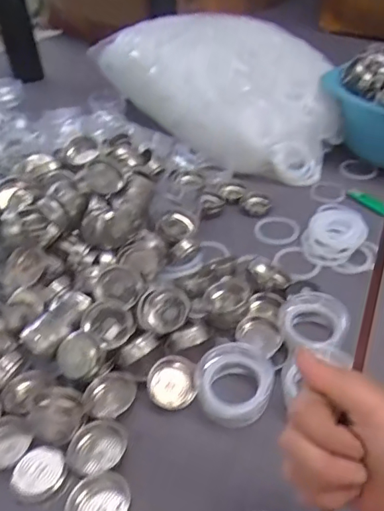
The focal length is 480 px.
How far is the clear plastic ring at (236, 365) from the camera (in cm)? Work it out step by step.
Opposite edges: (234, 342), (234, 427)
Real size ≈ 7.8 cm
Size in pixels = 427 - 342 = 85 px
Distance = focal length * real size / size in pixels = 480 * 7.8 / 85 = 44.0 cm
